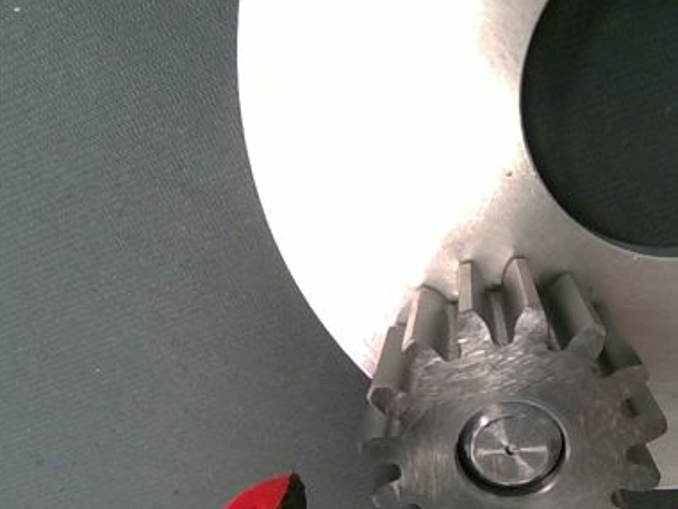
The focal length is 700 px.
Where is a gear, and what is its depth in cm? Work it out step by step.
Pixel: (512, 411)
Opposite edges: (406, 505), (615, 334)
Size in the image = √((615 − 406)² + (505 − 334)²) = 270 px
Actual size ≈ 4.0 cm
Depth = focal length × actual size ÷ size in the image = 700 × 4.0 ÷ 270 = 10.4 cm
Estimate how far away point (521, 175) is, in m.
0.107
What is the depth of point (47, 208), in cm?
11.9
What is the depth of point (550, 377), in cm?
9.4
